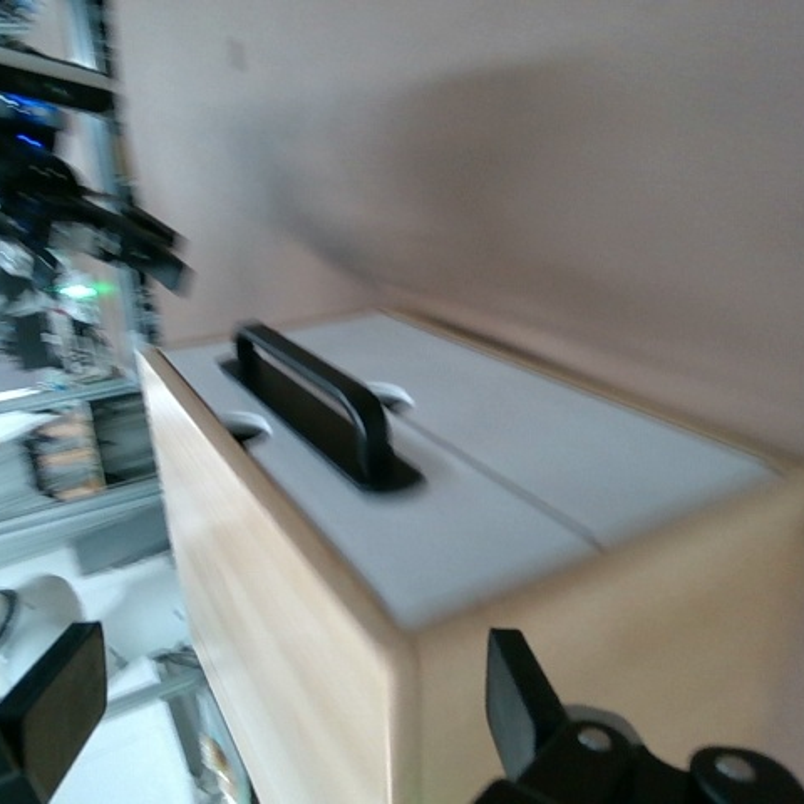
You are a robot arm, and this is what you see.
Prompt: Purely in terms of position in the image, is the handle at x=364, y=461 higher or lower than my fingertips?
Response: Higher.

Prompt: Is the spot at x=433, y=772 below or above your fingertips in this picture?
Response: Below.

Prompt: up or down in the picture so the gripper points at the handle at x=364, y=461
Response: Up.

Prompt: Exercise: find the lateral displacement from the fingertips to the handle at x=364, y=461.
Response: Right 20 millimeters.

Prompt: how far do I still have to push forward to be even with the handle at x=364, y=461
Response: Approx. 100 millimeters.

